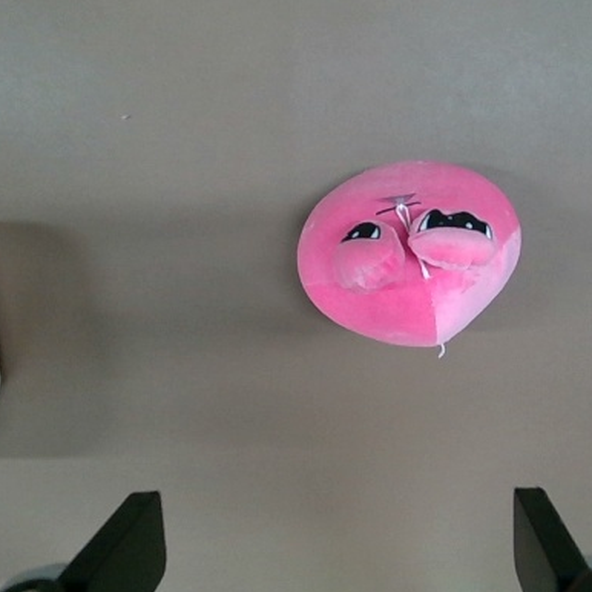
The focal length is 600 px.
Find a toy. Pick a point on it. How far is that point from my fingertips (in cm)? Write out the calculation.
Where the fingertips would meet: pixel (340, 500), depth ~ 16.4 cm
Toy: pixel (408, 250), depth ~ 41.9 cm
Ahead = object depth - fingertip depth = 41.9 - 16.4 = 25.5 cm
Right of the fingertips ~ 3.1 cm
Down from the fingertips ~ -8.4 cm
Straight-line distance = sqrt(ahead**2 + right**2 + down**2) = sqrt(25.5**2 + 3.1**2 + (-8.4)**2) = 27.0 cm
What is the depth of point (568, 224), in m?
0.565
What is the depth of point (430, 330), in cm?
44.8
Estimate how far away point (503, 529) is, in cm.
64.9
